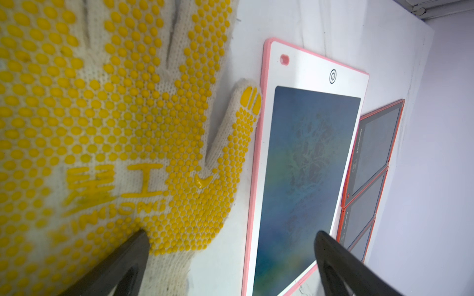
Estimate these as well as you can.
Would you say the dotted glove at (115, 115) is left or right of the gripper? left
